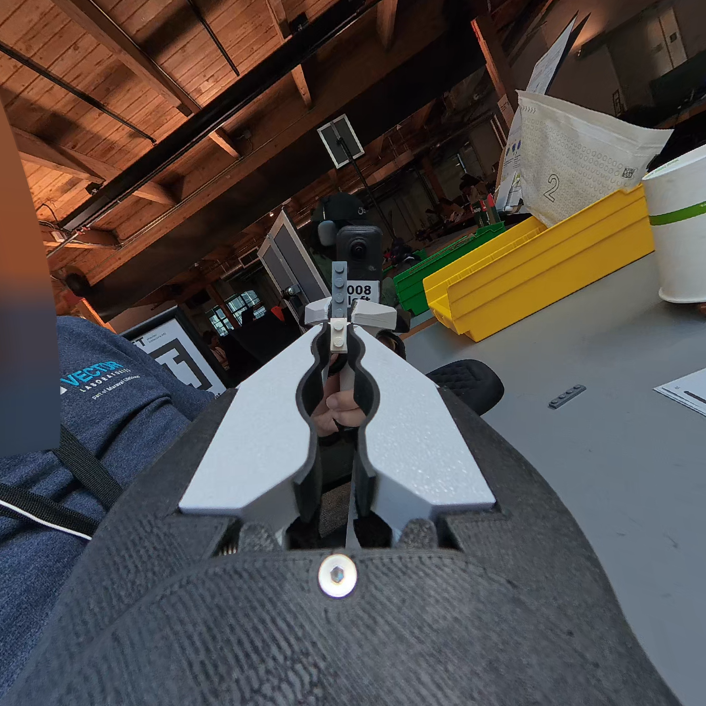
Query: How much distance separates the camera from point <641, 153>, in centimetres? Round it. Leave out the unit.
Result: 39
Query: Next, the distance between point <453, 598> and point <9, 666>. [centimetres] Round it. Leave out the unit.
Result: 25
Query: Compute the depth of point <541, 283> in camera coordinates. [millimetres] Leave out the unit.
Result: 465
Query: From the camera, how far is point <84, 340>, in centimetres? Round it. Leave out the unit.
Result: 33
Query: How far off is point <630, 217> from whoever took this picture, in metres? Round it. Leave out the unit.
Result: 0.44
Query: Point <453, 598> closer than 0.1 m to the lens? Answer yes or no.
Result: Yes
